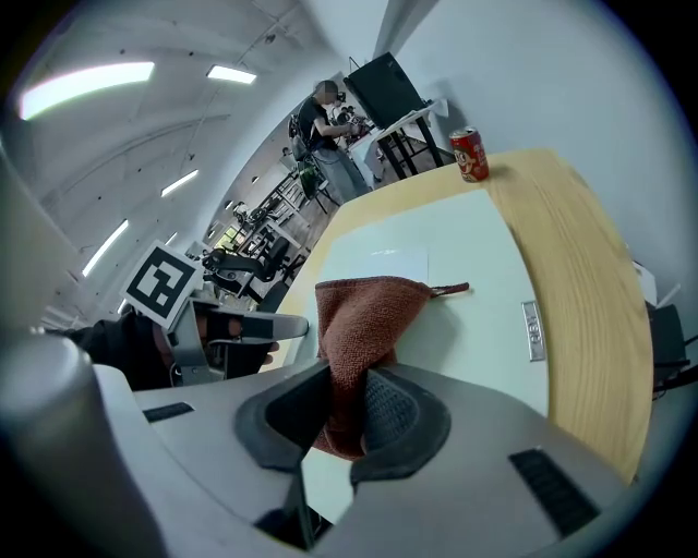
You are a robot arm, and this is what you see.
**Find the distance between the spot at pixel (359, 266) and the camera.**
20.4 centimeters

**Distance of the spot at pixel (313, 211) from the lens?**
358.1 centimeters

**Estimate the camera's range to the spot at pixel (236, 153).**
338.1 centimeters

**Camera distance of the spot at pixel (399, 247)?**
17.7 centimeters

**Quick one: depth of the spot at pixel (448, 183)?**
27.4 centimeters

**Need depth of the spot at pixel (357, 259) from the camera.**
21.4 centimeters

